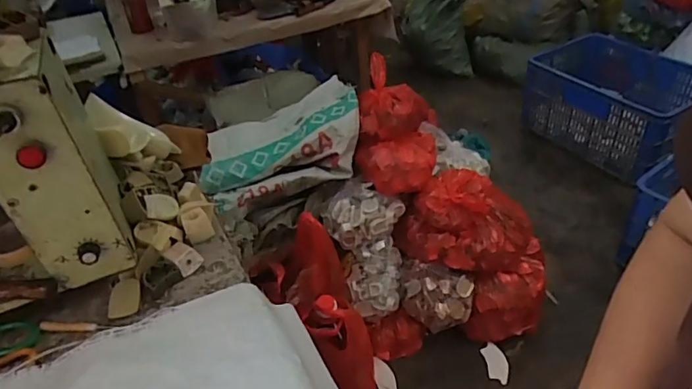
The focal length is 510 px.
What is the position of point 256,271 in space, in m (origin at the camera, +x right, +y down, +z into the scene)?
(-0.211, 0.183, 1.218)

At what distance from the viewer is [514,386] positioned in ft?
4.378

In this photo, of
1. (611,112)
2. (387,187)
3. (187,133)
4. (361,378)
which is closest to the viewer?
(187,133)

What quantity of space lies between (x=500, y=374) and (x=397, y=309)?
1.046 ft

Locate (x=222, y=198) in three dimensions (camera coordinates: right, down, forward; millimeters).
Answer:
(-306, 11, 1268)

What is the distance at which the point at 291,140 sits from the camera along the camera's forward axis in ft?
4.245

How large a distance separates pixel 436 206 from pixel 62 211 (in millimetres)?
888

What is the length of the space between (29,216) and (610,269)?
5.262 ft

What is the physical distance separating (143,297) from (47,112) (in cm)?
28.2

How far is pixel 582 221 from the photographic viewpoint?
1849 millimetres

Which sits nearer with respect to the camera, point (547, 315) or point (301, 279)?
point (301, 279)

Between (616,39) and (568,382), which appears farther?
(616,39)

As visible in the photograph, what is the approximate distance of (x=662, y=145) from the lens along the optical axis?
1885 mm

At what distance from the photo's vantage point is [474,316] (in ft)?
4.543

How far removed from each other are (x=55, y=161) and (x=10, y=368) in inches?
10.48

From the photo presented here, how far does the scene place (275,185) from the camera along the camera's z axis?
1.271 m

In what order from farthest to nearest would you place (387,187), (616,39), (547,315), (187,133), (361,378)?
(616,39)
(547,315)
(387,187)
(361,378)
(187,133)

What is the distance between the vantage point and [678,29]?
7.821 ft

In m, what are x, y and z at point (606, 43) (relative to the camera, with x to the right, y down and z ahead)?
(1.257, -0.731, 2.478)

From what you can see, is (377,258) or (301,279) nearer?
(301,279)

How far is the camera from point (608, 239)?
172.8 centimetres

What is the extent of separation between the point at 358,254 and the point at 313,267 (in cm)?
18.4

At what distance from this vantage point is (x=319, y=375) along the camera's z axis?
62.6 centimetres
